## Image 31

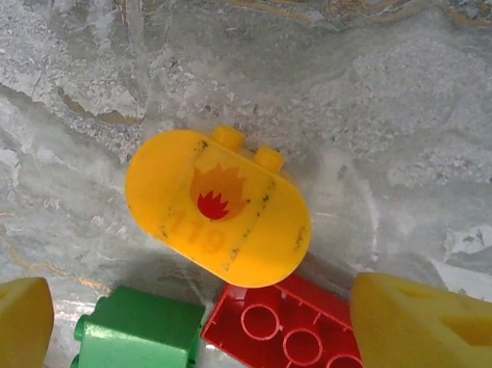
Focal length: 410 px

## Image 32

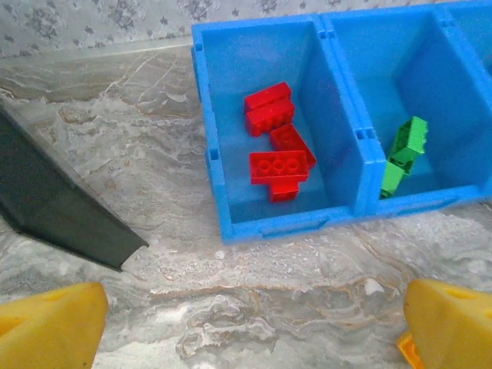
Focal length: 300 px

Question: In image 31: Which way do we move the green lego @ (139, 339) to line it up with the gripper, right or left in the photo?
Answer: right

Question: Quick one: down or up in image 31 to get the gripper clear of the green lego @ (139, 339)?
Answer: up

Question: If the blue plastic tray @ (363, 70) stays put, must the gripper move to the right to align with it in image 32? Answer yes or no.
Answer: yes

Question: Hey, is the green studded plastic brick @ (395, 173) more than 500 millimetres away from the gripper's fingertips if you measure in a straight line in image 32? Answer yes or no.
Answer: no

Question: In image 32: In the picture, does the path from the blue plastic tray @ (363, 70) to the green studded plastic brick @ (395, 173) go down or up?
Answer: down

